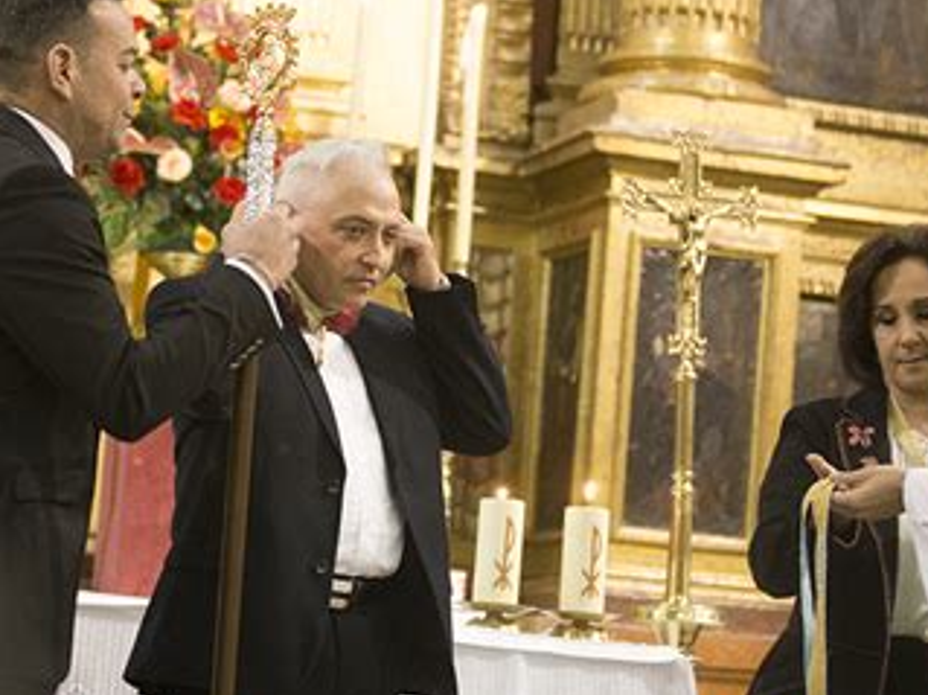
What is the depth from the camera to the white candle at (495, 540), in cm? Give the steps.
Edge pixels: (503, 488), (494, 604)
Real size parallel to the image plane ≈ 25.7 cm
Size in the image = √((503 − 494)² + (604 − 488)²) = 116 px
Focal length ≈ 2520 px
Depth = focal length × real size ÷ size in the image = 2520 × 25.7 ÷ 116 = 558.3 cm
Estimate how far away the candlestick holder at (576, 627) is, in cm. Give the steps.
Edge pixels: (553, 627), (608, 632)
Real size parallel to the image plane ≈ 12.3 cm
Size in the image = √((608 − 553)² + (632 − 627)²) = 55 px
Depth = focal length × real size ÷ size in the image = 2520 × 12.3 ÷ 55 = 563.6 cm
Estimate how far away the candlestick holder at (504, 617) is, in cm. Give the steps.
Edge pixels: (469, 606), (532, 610)
Real size parallel to the image plane ≈ 14.1 cm
Size in the image = √((532 − 469)² + (610 − 606)²) = 63 px
Depth = focal length × real size ÷ size in the image = 2520 × 14.1 ÷ 63 = 564.0 cm
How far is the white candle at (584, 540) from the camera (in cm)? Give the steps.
Edge pixels: (590, 480), (581, 616)
Real size parallel to the image plane ≈ 30.0 cm
Size in the image = √((590 − 581)² + (616 − 480)²) = 136 px
Depth = focal length × real size ÷ size in the image = 2520 × 30.0 ÷ 136 = 555.9 cm
